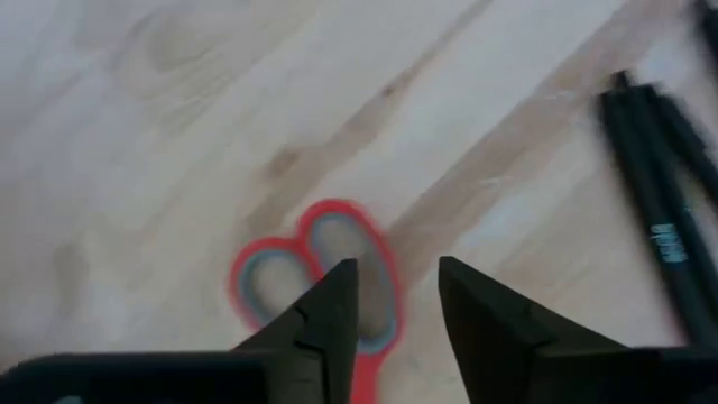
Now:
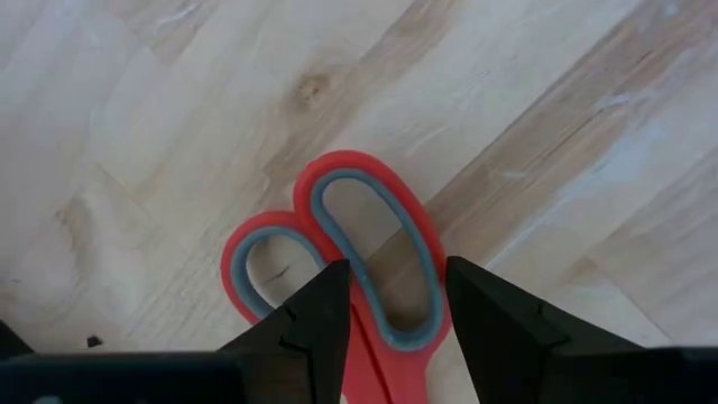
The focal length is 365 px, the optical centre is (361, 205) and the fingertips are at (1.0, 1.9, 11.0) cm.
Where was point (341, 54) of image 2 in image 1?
[309, 139]
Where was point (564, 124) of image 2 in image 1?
[459, 194]
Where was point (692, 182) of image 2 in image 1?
[539, 235]
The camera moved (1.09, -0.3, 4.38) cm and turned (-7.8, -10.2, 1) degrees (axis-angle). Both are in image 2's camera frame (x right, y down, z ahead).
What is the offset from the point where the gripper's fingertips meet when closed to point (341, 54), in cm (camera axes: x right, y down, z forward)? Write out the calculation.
Same point in image 1: (309, 139)
Lens distortion: small
Without the rotation = (309, 139) rotated by (7.8, 10.2, -1) degrees = (372, 87)
Disparity in y = 87 - 54 = 33 px
Pixels from centre = 87 - 205 = -118 px
Depth = (focal length * move down - pixels from centre * move ahead) / disparity = (365 * (-0.3) - (-118) * 4.38) / 33 = (-109.5 - (-516.84)) / 33 = 407.34 / 33 = 12.3 cm
Right of the camera = (x - centre x) * depth / focal length = (341 - 361) * 12.3 / 365 = -0.7 cm
Down from the camera = (y - centre y) * depth / focal length = (54 - 205) * 12.3 / 365 = -5.1 cm
Offset = (right, down, depth) - fingertips = (-0.7, -5.1, 12.3) - (1.0, 1.9, 11.0) = (-1.7, -7.0, 1.3) cm
Between the fingers? no
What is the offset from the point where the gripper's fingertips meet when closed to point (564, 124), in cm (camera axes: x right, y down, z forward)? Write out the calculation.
Same point in image 1: (459, 194)
Lens distortion: small
Without the rotation = (459, 194) rotated by (7.8, 10.2, -1) degrees = (534, 139)
Disparity in x = 534 - 564 = -30 px
Pixels from centre = 534 - 361 = 173 px
Depth = (focal length * move right - pixels from centre * move ahead) / disparity = (365 * 1.09 - 173 * 4.38) / (-30) = (397.85 - 757.74) / (-30) = -359.89 / (-30) = 12.0 cm
Right of the camera = (x - centre x) * depth / focal length = (564 - 361) * 12.0 / 365 = 6.7 cm
Down from the camera = (y - centre y) * depth / focal length = (124 - 205) * 12.0 / 365 = -2.7 cm
Offset = (right, down, depth) - fingertips = (6.7, -2.7, 12.0) - (1.0, 1.9, 11.0) = (5.7, -4.6, 1.0) cm
Between the fingers? no
